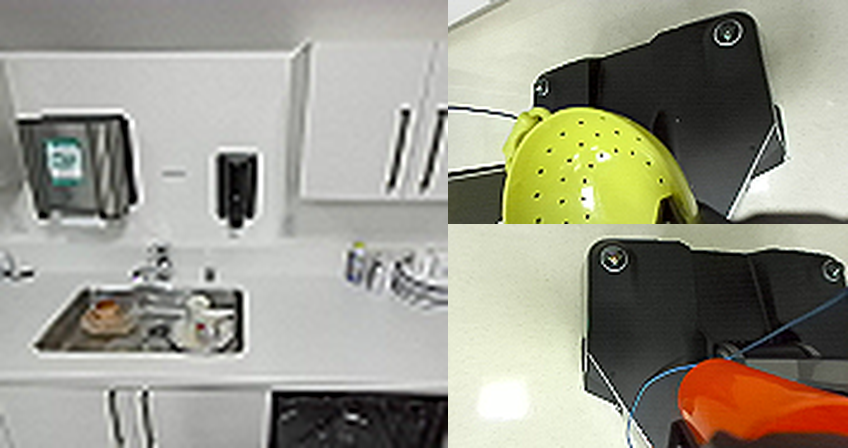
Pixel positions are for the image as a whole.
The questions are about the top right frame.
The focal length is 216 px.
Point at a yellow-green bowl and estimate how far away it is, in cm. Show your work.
Location: (591, 172)
Edges: (506, 165), (677, 165)
Size in pixels = 677 - 506 = 171 px
Actual size: about 11.6 cm
Depth = focal length * actual size / size in pixels = 216 * 11.6 / 171 = 14.7 cm
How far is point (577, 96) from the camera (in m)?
0.599
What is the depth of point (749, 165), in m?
0.376
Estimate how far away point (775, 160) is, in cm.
38.9
